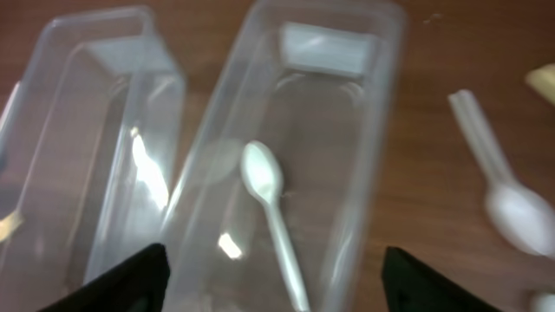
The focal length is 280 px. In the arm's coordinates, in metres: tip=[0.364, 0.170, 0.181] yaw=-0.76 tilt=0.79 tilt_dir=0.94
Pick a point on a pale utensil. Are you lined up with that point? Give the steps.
Pale utensil: at (263, 178)
Spot straight below the gripper: (302, 259)
Offset right in the picture ≈ -0.037 m
Offset up in the picture ≈ 0.077 m
Picture right, in the arm's axes = (cos(yaw), sin(yaw)) = (cos(-0.76), sin(-0.76)) = (0.725, -0.689)
Picture up, in the arm's axes = (-sin(yaw), cos(yaw)) = (0.689, 0.725)
Move = offset right · picture right + offset up · picture up = -0.037 · (0.725, -0.689) + 0.077 · (0.689, 0.725) = (0.026, 0.081) m
Target = tip + move = (0.364, 0.170) + (0.026, 0.081) = (0.390, 0.251) m
Length of the move = √(0.026² + 0.081²) = 0.085 m
Lined up (within 0.02 m)? 0.085 ≥ 0.02, so no
